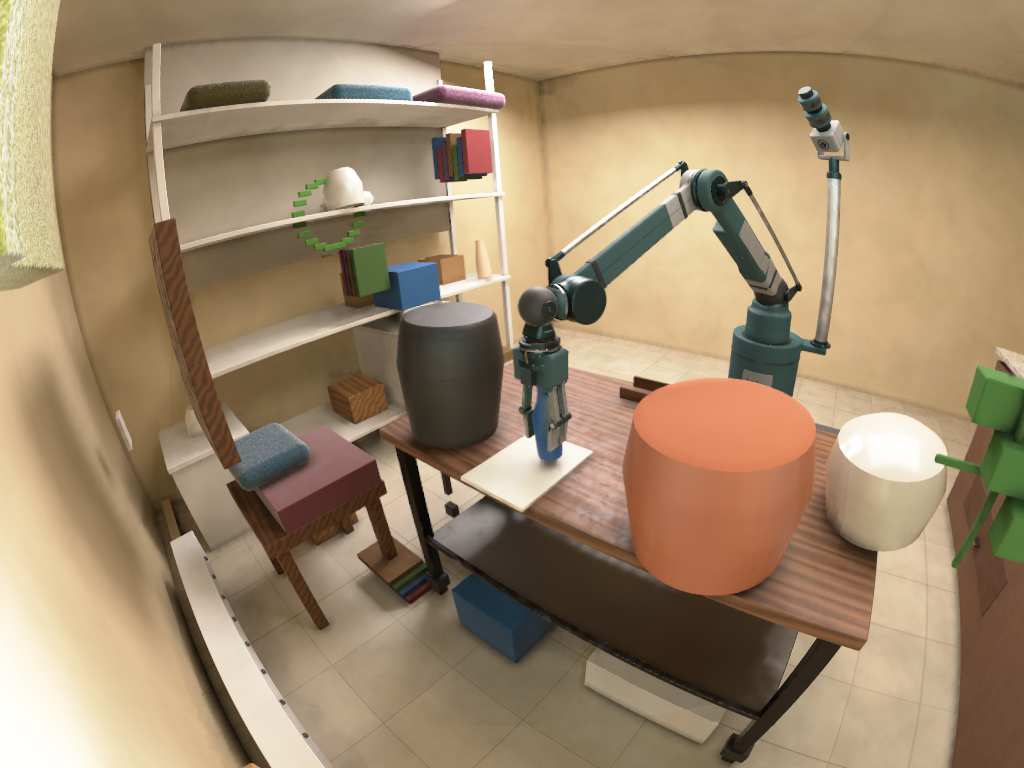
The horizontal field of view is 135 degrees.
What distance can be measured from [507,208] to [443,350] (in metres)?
3.199

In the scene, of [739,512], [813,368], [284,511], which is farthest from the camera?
[813,368]

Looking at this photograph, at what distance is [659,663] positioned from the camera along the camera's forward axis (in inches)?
37.32

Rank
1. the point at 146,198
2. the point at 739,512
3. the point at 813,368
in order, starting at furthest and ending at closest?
the point at 813,368 > the point at 146,198 > the point at 739,512

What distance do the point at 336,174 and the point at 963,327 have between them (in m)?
4.364

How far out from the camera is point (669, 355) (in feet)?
12.415

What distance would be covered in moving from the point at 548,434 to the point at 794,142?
3243 mm

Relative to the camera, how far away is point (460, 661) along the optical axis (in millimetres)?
1309

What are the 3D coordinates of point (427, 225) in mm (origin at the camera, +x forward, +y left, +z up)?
(3053, 629, 1180)

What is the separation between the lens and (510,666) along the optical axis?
50.48 inches

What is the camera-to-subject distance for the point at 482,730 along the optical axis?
3.464 ft

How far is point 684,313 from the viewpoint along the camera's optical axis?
12.164ft

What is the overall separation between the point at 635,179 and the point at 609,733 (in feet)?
12.901

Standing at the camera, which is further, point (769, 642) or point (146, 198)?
point (146, 198)

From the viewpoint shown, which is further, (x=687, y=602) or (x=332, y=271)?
(x=332, y=271)

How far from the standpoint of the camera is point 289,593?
1581 mm

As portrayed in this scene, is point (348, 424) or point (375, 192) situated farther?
point (375, 192)

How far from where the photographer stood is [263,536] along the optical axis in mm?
1221

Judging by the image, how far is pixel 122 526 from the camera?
3.741ft

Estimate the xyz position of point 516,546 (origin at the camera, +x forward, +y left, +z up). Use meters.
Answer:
(1.429, -0.016, -0.560)

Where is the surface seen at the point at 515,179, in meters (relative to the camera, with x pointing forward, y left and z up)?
(3.814, -0.033, 1.937)

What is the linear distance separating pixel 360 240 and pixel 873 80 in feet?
12.983

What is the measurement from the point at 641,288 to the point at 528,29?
2.489m
